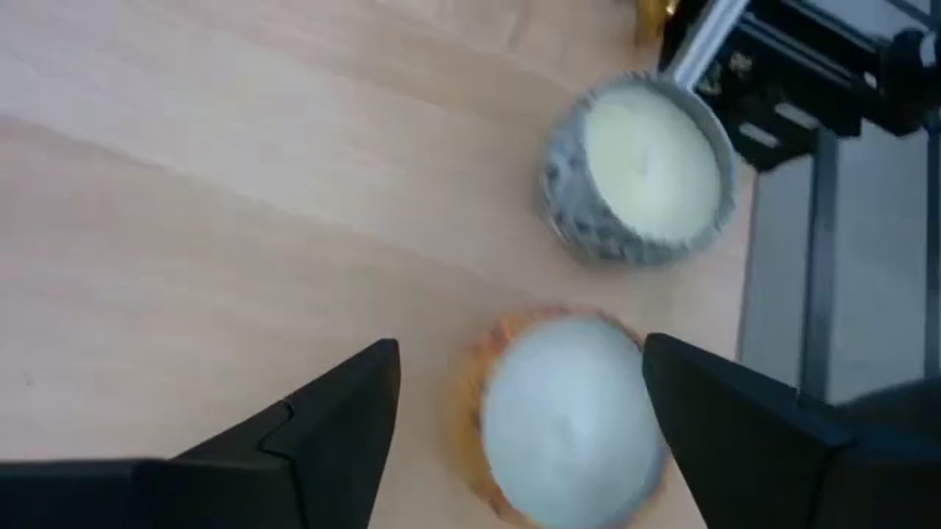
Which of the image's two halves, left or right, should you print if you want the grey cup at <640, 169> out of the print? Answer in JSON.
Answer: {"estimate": "left"}
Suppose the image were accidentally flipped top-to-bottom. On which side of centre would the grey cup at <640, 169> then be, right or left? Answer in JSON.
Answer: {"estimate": "right"}
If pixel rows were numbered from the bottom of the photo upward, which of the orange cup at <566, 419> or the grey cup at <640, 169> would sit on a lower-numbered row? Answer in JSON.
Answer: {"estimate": "the orange cup"}
